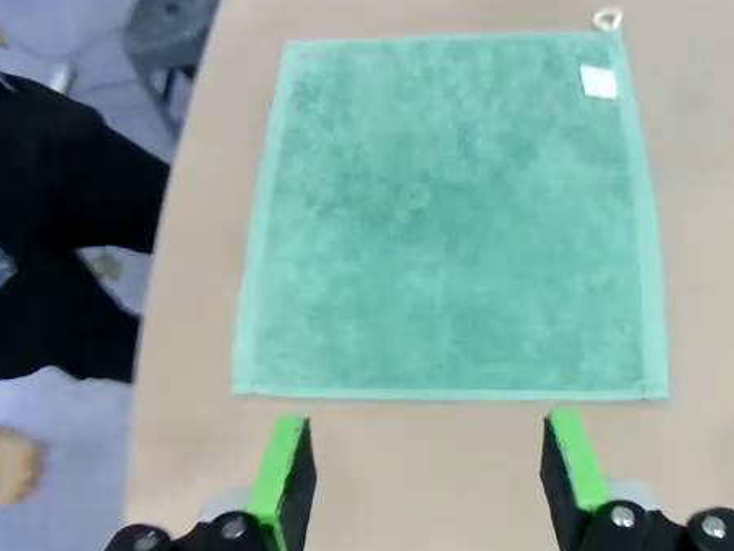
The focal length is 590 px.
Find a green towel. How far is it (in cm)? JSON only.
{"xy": [456, 242], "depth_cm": 46.6}
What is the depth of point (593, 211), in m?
0.463
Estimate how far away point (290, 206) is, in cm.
49.3
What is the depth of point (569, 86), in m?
0.505
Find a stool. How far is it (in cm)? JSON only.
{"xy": [172, 15], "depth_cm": 125.5}
